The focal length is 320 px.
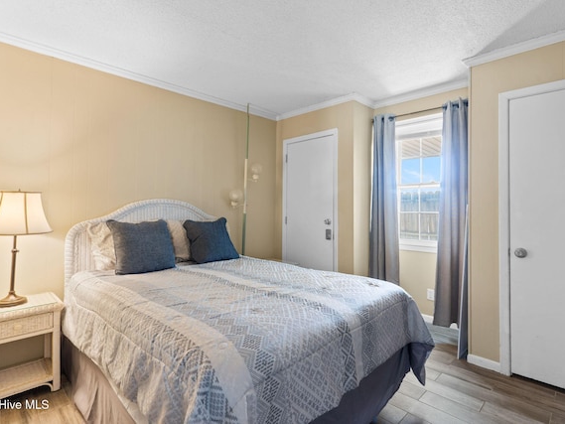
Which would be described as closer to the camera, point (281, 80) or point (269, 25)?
point (269, 25)

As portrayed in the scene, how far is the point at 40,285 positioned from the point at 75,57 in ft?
6.16

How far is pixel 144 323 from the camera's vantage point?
140cm

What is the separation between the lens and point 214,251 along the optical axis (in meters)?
2.83

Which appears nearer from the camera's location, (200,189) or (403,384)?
(403,384)

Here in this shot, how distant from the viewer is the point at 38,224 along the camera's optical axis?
215 centimetres

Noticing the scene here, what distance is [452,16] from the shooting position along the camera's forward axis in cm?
213

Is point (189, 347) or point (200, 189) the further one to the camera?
point (200, 189)

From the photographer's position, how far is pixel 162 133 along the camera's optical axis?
3.19 m

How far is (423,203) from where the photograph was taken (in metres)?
3.61

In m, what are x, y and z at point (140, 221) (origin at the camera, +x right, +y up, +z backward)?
(-1.30, -0.09, -2.89)

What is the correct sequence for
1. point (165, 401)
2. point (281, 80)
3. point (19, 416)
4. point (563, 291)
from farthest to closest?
point (281, 80) > point (563, 291) > point (19, 416) > point (165, 401)

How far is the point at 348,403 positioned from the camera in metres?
1.52

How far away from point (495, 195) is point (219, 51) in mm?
2482

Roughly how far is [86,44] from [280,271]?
2.31m

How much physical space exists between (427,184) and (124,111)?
320 centimetres

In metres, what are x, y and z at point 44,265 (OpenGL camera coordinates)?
(-1.87, -0.42, -2.46)

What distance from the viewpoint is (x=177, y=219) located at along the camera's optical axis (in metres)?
3.15

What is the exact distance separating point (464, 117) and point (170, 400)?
10.8 ft

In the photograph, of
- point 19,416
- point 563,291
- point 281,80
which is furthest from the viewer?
point 281,80

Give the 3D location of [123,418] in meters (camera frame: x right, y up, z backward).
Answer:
(-0.72, -0.93, -1.42)

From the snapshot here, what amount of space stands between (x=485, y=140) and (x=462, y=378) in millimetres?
1857

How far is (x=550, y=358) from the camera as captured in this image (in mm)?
2292
